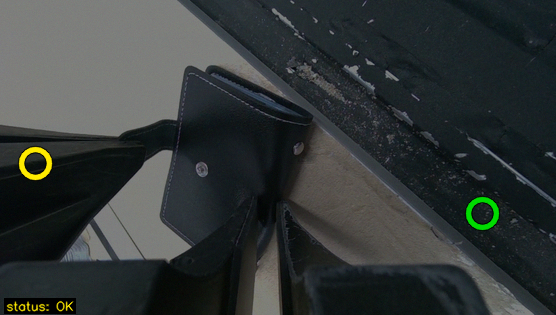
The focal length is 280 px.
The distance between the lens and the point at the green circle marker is one hundred twenty-one millimetres.
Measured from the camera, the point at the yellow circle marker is ninety-five millimetres away.
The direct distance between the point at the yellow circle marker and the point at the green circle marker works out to one hundred seventy-five millimetres.
